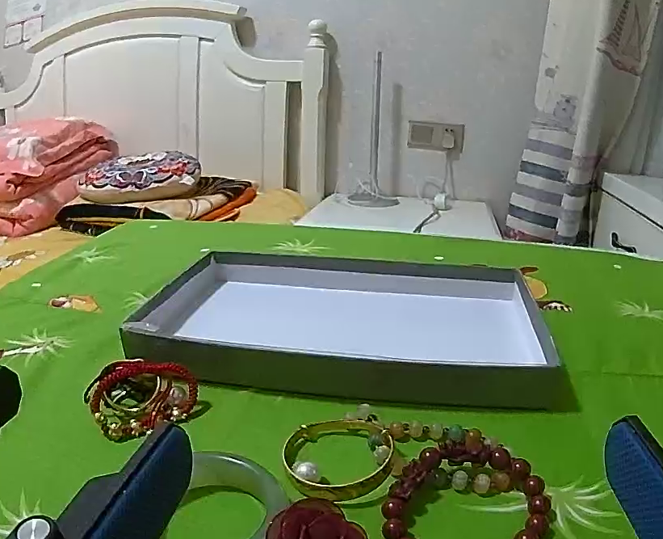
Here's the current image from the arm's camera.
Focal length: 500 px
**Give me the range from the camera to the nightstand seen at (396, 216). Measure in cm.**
135.9 cm

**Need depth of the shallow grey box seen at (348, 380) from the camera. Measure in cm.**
30.1 cm

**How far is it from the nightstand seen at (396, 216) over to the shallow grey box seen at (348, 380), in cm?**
109.3 cm

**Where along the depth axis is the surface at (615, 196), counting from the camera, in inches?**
34.4 in

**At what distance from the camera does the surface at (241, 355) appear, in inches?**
12.1 in

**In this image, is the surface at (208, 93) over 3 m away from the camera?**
no

